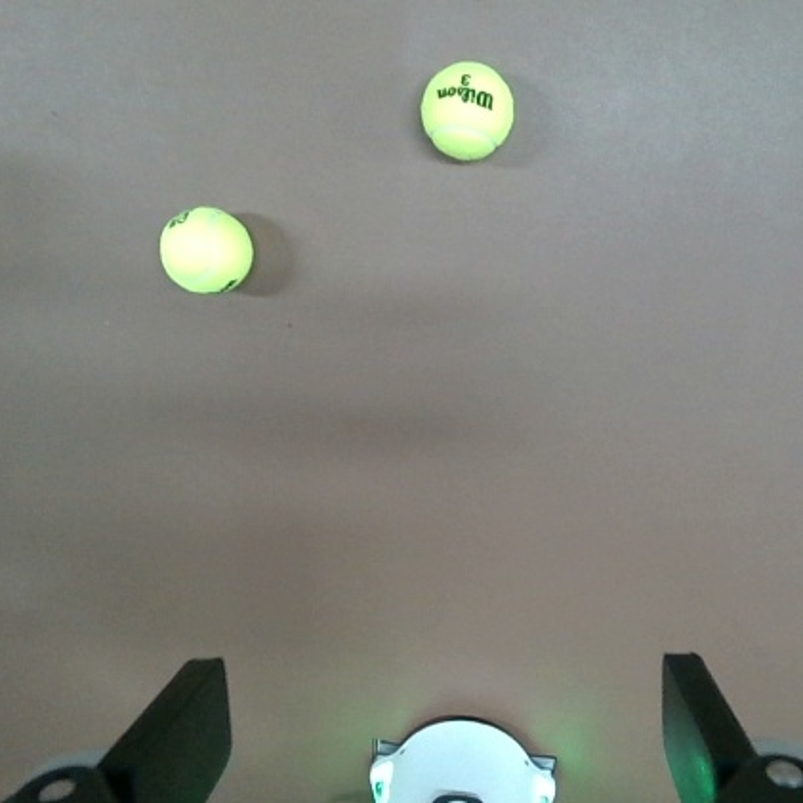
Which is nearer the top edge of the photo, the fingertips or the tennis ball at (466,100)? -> the tennis ball at (466,100)
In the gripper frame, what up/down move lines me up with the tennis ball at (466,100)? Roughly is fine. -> up: 23 centimetres
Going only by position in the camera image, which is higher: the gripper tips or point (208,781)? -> the gripper tips
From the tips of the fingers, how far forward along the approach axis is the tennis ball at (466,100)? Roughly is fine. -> about 39 centimetres
